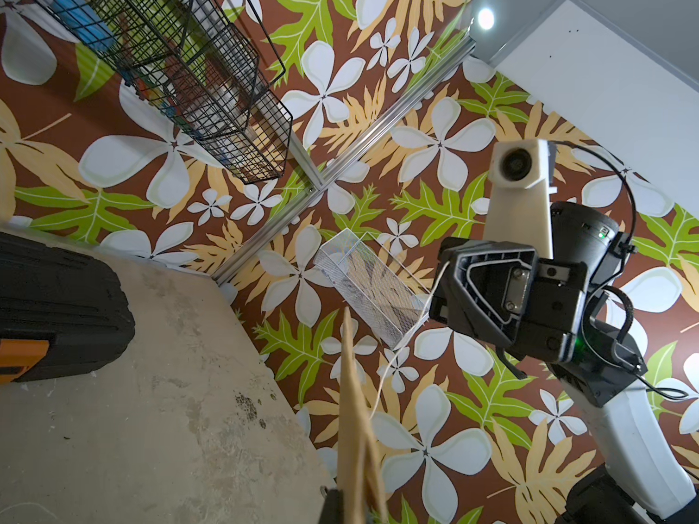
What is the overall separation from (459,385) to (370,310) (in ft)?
0.848

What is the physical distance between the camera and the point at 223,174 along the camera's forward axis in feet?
2.094

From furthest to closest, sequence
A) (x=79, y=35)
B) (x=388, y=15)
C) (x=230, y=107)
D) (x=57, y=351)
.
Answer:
(x=388, y=15) → (x=230, y=107) → (x=57, y=351) → (x=79, y=35)

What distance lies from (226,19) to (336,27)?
226 mm

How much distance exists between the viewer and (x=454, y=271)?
18.1cm

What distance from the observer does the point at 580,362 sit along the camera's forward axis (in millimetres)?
287

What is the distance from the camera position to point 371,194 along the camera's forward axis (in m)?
0.835

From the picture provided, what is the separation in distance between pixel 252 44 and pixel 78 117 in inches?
10.15

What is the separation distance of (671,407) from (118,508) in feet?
2.949

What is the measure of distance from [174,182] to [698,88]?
3.811ft

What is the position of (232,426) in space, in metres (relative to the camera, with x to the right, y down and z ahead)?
(-0.194, 0.255, 0.515)

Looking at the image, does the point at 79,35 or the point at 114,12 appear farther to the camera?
the point at 114,12

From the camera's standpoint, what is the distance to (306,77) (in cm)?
59.5

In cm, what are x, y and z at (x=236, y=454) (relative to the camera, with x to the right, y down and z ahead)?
(-17.5, 28.0, 48.2)

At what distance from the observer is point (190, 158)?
56.0 cm

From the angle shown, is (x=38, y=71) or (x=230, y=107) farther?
(x=230, y=107)

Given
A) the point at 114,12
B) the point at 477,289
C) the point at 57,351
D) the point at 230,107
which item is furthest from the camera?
the point at 230,107

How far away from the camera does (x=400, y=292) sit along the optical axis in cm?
75.8

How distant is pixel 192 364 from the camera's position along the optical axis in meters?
0.535

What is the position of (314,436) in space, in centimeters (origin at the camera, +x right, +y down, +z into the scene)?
(-8.4, 39.3, 74.6)

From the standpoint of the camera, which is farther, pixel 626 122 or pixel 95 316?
pixel 626 122

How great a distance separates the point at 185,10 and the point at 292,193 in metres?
0.473

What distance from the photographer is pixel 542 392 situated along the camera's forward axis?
64.6cm
